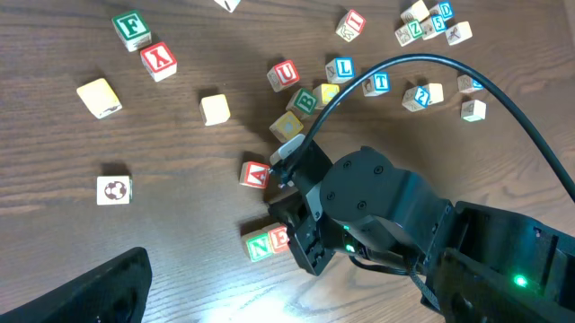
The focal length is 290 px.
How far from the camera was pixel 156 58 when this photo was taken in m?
0.341

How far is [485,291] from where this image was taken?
0.233 ft

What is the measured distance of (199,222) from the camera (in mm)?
376

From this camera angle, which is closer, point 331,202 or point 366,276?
point 331,202

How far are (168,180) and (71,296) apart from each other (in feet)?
1.031

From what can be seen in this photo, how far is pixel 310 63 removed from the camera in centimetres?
45.4

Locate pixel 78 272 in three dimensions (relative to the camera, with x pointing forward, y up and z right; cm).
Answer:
(32.3, -12.3, -23.6)

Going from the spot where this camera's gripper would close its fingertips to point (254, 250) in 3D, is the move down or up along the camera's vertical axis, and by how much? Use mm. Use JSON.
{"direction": "down", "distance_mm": 79}

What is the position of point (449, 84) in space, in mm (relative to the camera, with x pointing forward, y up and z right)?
(567, 151, 312)

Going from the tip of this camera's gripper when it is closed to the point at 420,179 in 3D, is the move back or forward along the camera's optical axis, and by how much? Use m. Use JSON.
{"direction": "forward", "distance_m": 0.092}

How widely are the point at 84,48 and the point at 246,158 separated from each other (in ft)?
0.764

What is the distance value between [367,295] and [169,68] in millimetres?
438

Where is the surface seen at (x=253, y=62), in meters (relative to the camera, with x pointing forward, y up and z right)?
(0.419, 0.143, -0.052)

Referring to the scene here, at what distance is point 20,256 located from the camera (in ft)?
1.000

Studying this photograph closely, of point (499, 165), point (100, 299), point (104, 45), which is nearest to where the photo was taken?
point (100, 299)

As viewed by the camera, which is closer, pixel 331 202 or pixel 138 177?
pixel 331 202

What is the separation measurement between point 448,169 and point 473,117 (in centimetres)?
11.2

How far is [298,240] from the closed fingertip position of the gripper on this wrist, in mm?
194

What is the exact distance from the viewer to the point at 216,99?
0.364m

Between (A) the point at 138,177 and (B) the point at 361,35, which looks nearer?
(A) the point at 138,177

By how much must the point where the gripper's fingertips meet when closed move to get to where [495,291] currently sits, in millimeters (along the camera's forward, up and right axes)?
(-28, 4, 49)

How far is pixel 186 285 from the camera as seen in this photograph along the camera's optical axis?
364 millimetres

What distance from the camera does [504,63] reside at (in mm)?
638

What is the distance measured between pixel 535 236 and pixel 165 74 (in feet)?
1.296

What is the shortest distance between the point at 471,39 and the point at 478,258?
1.870 feet

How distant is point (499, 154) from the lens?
1.996 ft

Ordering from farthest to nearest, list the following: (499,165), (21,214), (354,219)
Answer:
1. (499,165)
2. (21,214)
3. (354,219)
